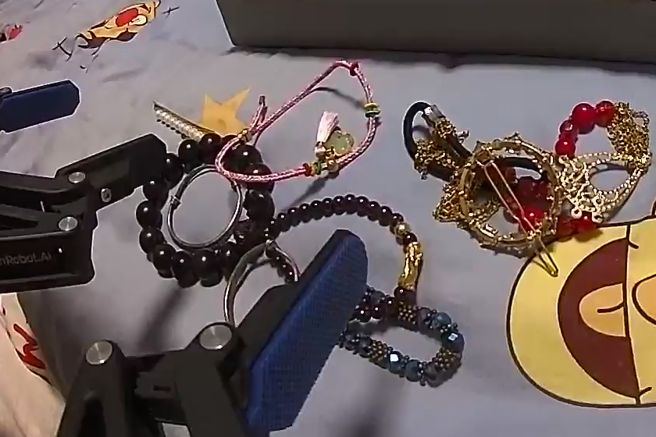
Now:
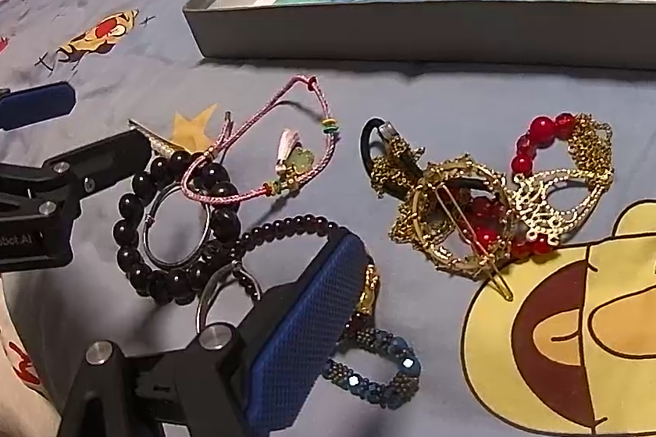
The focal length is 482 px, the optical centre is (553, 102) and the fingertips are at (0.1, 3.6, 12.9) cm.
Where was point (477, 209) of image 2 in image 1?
[523, 188]
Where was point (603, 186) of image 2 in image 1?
[642, 169]
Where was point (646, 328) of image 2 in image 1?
out of view
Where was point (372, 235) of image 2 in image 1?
[416, 213]
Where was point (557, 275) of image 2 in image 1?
[600, 252]
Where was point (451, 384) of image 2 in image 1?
[496, 358]
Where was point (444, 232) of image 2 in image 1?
[490, 211]
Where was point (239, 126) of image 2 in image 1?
[273, 110]
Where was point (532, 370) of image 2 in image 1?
[578, 342]
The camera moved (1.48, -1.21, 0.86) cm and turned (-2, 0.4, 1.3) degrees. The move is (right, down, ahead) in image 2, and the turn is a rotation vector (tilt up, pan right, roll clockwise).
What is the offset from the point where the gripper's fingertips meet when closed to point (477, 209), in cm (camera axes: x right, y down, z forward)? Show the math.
In image 1: (523, 188)
Lens distortion: small
Without the rotation = (523, 188) rotated by (2, -0.4, -1.3) degrees = (522, 171)
Shift in x = 522 - 477 = 45 px
Pixels from centre = 522 - 553 = -31 px
Depth = (focal length × move right - pixels from centre × move ahead) / shift = (482 × 1.48 - (-31) × 0.86) / 45 = (713.36 - (-26.66)) / 45 = 740.02 / 45 = 16.4 cm
Right of the camera = (x - centre x) × depth / focal length = (477 - 553) × 16.4 / 482 = -2.6 cm
Down from the camera = (y - centre y) × depth / focal length = (209 - 102) × 16.4 / 482 = 3.6 cm
From the fingertips = (right, down, depth) - fingertips = (-2.6, 3.6, 16.4) - (0.1, 3.6, 12.9) = (-2.7, 0.0, 3.5) cm
Would closing now pinch that exact spot? no
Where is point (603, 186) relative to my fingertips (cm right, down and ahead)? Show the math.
In image 1: (642, 169)
Lens distortion: small
Without the rotation = (642, 169) rotated by (2, -0.4, -1.3) degrees = (639, 150)
Shift in x = 639 - 603 = 36 px
Pixels from centre = 639 - 553 = 86 px
Depth = (focal length × move right - pixels from centre × move ahead) / shift = (482 × 1.48 - 86 × 0.86) / 36 = (713.36 - 73.96) / 36 = 639.4 / 36 = 17.8 cm
Right of the camera = (x - centre x) × depth / focal length = (603 - 553) × 17.8 / 482 = 1.8 cm
Down from the camera = (y - centre y) × depth / focal length = (186 - 102) × 17.8 / 482 = 3.1 cm
From the fingertips = (right, down, depth) - fingertips = (1.8, 3.1, 17.8) - (0.1, 3.6, 12.9) = (1.7, -0.5, 4.9) cm
Would closing now pinch that exact spot? no
